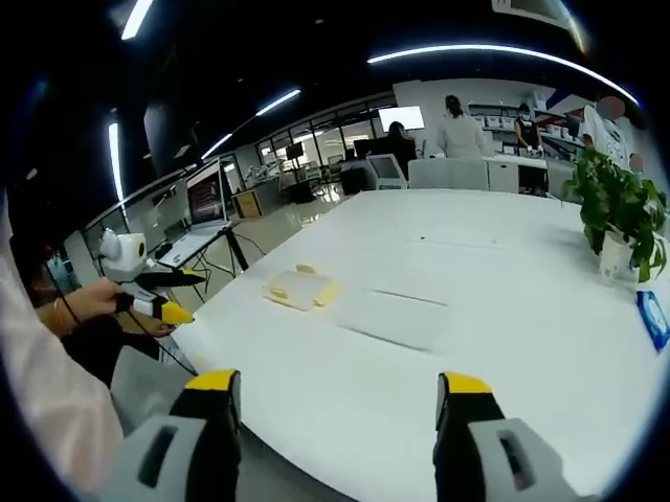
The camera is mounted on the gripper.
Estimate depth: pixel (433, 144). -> It's about 146.9 in away.
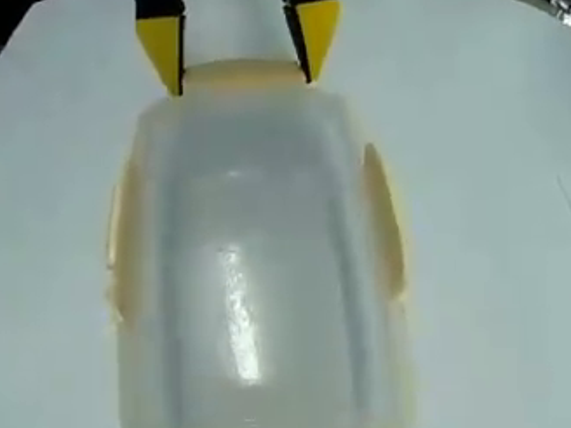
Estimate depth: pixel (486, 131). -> It's about 11.6 in away.
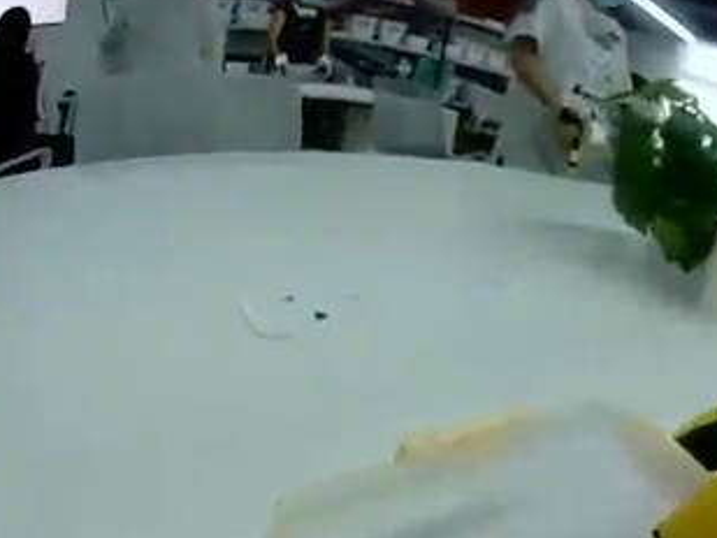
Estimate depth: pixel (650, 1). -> It's about 162.8 in away.
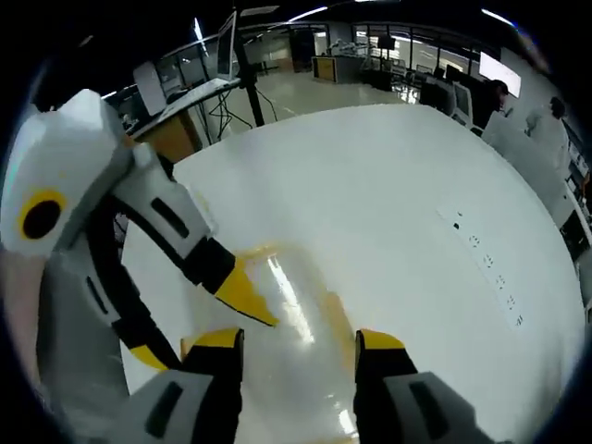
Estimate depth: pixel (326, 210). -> It's about 11.0 in away.
